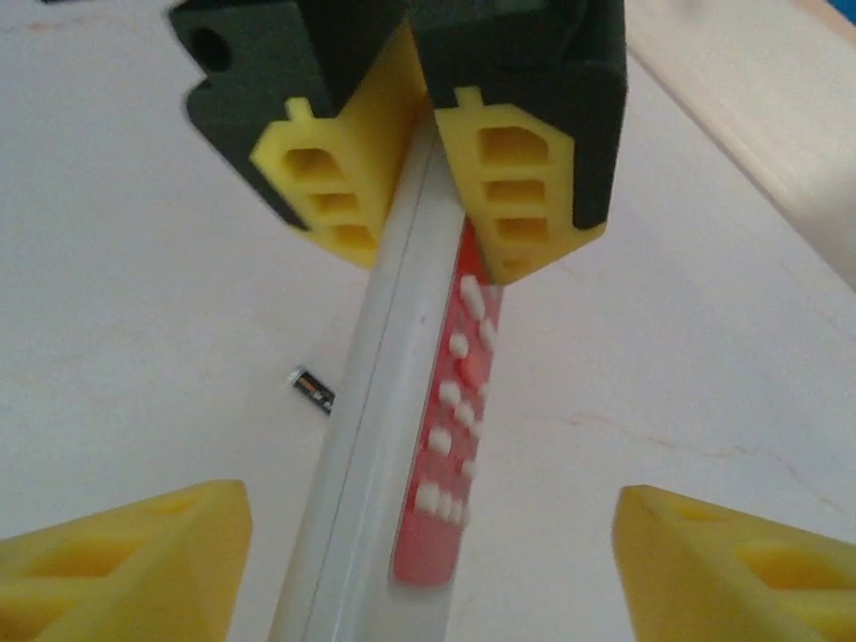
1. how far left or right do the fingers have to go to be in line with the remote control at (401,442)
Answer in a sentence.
The left/right displacement of the remote control at (401,442) relative to the tool tip is 5 mm to the left.
